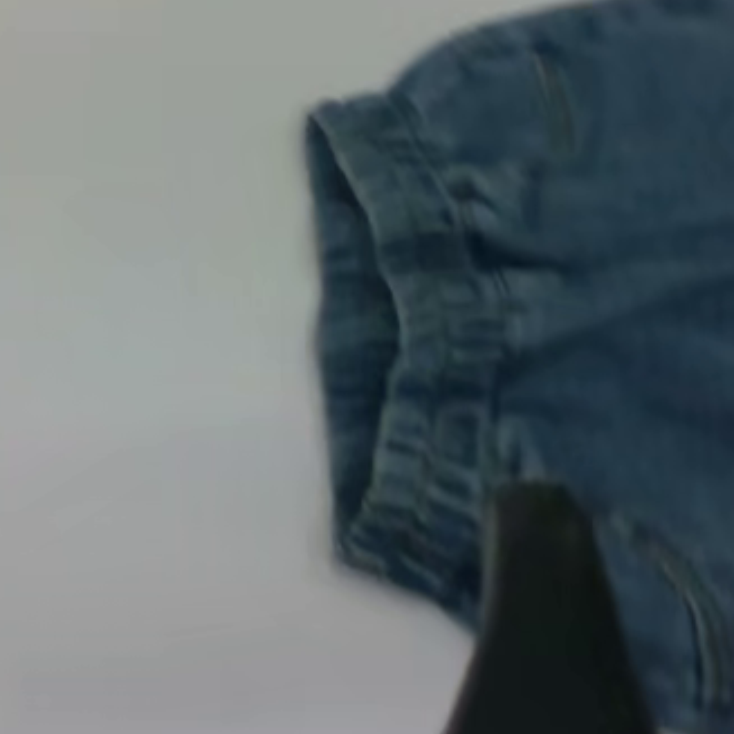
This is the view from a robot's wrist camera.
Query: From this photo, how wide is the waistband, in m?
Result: 0.065 metres
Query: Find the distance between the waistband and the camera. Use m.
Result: 0.493 metres
